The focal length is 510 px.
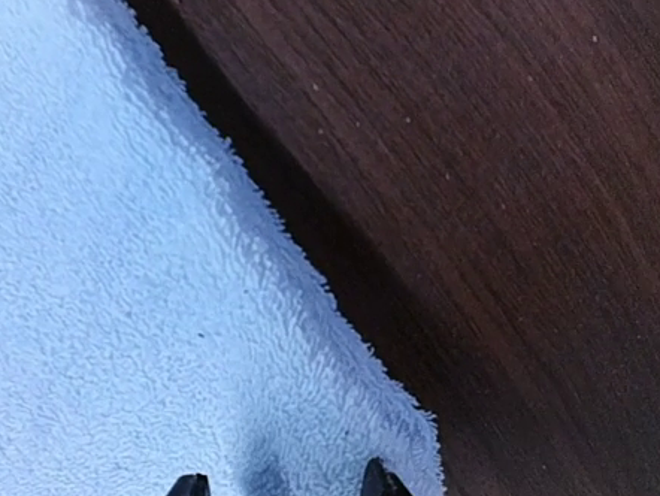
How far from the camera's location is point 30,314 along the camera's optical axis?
0.126 m

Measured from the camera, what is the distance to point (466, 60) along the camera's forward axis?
11.3 centimetres

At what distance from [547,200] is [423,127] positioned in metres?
0.035

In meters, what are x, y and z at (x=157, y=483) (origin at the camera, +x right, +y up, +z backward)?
(-0.048, -0.068, -0.128)

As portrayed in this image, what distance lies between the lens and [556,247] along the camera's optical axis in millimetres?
117

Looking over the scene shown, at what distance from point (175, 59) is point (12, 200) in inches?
2.42

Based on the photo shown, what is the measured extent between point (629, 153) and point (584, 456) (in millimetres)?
82

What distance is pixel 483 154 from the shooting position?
11.6 centimetres

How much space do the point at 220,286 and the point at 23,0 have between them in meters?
0.102

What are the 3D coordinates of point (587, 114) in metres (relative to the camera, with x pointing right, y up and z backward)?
(0.065, 0.032, -0.113)

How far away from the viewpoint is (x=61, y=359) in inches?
4.96

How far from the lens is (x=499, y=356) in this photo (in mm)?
121

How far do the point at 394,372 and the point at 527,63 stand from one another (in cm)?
8.3

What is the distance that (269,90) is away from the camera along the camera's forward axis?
11.8 centimetres

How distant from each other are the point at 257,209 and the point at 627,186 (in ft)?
0.308

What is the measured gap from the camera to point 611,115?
0.367 feet

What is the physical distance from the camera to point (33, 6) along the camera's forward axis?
0.116m

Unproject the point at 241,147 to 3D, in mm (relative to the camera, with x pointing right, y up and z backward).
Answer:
(-21, 24, -120)
